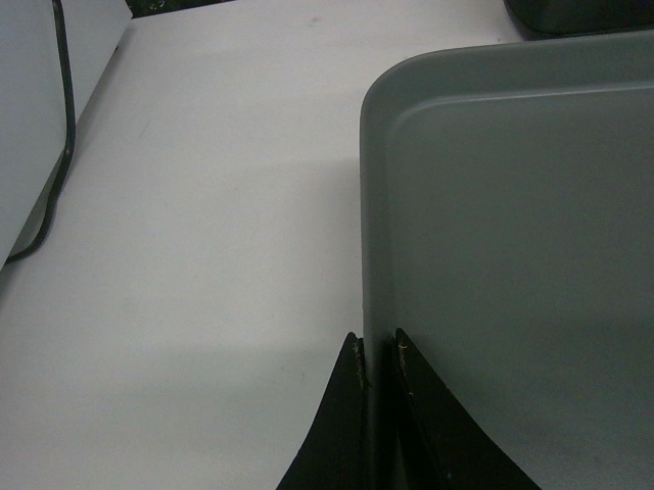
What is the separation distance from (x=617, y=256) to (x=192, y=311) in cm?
16.4

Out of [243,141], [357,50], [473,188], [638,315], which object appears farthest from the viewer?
[357,50]

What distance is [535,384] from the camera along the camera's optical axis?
98 mm

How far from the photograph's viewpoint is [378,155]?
13.9cm

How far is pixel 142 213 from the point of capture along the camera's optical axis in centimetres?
23.3

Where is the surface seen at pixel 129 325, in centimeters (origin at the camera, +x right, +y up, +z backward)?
(-9.6, -3.4, -19.2)

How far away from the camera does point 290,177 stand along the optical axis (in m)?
0.229

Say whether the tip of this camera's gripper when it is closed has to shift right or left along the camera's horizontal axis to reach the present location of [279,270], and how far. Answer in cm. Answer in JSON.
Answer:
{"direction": "left", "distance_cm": 3.4}

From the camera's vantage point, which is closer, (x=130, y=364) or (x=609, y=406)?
(x=609, y=406)

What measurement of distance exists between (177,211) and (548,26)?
0.245 meters

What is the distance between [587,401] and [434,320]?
1.52 inches

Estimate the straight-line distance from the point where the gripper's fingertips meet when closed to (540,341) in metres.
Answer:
0.043

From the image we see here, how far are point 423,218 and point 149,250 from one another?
0.504ft

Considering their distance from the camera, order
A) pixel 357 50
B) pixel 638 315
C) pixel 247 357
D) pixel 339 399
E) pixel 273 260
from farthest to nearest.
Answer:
pixel 357 50 > pixel 273 260 > pixel 247 357 > pixel 638 315 > pixel 339 399

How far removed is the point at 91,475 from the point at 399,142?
0.549 feet

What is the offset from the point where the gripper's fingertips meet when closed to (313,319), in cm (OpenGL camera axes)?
(-1.8, -0.5, -7.5)

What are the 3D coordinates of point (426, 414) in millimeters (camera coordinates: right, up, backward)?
(16, -28, -72)

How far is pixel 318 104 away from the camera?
26.6 cm

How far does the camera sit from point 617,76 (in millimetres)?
141

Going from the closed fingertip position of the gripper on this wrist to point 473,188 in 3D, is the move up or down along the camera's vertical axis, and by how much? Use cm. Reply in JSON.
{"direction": "up", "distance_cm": 4.3}

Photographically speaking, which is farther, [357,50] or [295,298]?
[357,50]

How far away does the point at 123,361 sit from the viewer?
0.596 feet

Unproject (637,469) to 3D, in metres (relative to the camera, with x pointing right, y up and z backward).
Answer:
(0.063, -0.045, -0.085)

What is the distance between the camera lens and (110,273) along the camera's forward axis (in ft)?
0.695

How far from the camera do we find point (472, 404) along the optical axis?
93 millimetres

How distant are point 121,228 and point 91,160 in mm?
72
